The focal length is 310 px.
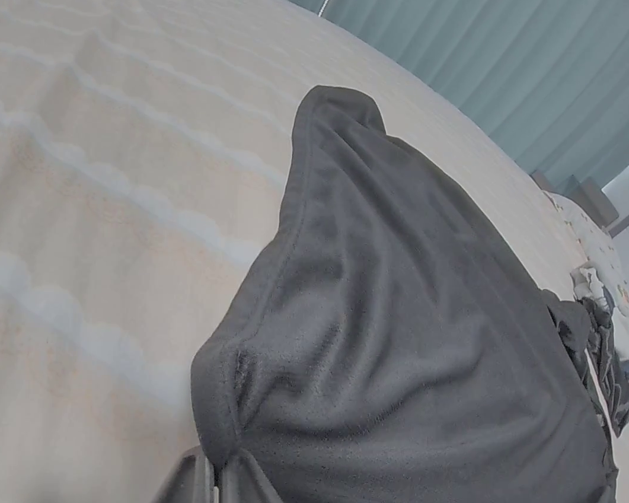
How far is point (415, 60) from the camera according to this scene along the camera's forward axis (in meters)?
1.390

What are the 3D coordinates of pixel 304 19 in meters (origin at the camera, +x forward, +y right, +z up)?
(0.810, 0.014, 0.673)

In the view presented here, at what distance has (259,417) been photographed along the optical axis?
4.03 inches

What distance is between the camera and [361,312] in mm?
161

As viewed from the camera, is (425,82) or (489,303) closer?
(489,303)

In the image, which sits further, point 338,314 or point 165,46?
point 165,46

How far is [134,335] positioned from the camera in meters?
0.098

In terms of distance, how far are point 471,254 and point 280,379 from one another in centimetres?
24.3

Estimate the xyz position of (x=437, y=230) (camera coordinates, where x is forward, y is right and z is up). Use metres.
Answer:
(0.273, 0.107, 0.019)

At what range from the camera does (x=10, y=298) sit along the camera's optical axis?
0.247ft

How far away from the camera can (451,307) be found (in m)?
0.219

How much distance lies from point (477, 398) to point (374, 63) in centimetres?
85.3

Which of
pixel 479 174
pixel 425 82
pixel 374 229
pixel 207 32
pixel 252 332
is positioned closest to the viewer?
pixel 252 332

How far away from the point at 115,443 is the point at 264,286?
9.1 cm

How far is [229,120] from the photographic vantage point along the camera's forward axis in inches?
8.90

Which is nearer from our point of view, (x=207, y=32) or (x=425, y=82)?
(x=207, y=32)

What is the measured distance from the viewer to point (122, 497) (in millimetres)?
65

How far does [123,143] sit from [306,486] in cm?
20.0

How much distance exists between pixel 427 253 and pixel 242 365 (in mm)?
176

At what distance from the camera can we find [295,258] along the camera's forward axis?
6.29 inches

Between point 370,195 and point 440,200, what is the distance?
0.370 feet

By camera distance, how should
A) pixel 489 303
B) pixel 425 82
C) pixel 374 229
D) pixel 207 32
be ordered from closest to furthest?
pixel 374 229, pixel 489 303, pixel 207 32, pixel 425 82

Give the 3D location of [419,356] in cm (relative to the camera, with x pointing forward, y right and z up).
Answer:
(16.7, 6.0, -5.5)
